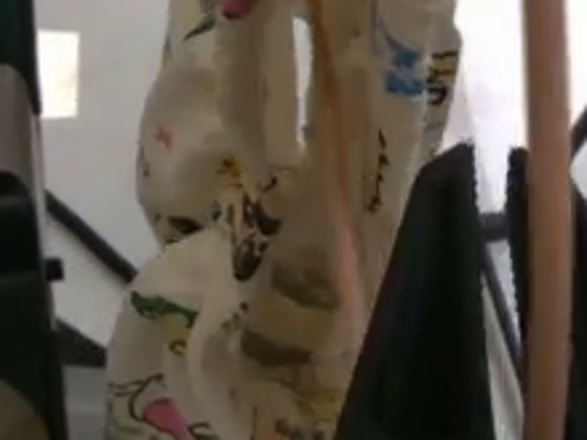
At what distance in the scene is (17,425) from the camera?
1.035 ft

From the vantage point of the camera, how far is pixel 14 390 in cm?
32.2

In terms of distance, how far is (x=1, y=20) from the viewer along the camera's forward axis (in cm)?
37.2

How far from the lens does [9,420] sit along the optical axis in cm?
31.5

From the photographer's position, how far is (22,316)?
0.334m

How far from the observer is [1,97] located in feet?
1.167
